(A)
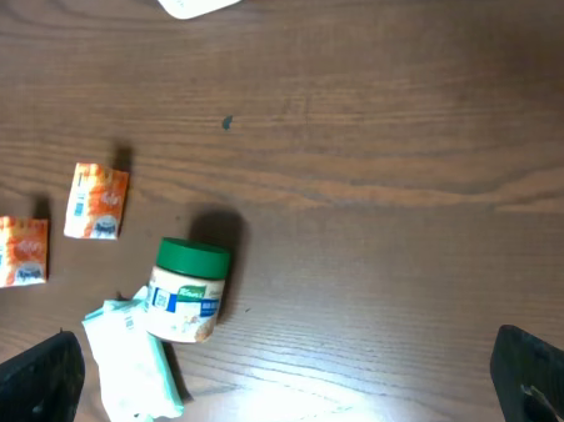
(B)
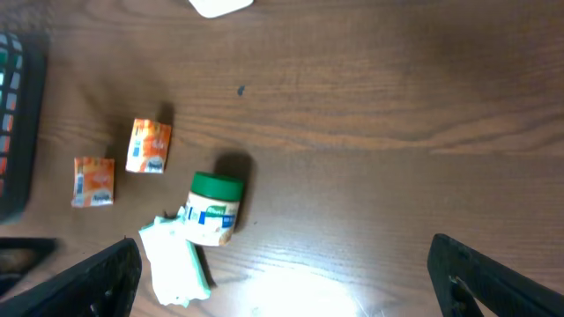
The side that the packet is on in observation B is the left.
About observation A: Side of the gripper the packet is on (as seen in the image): left
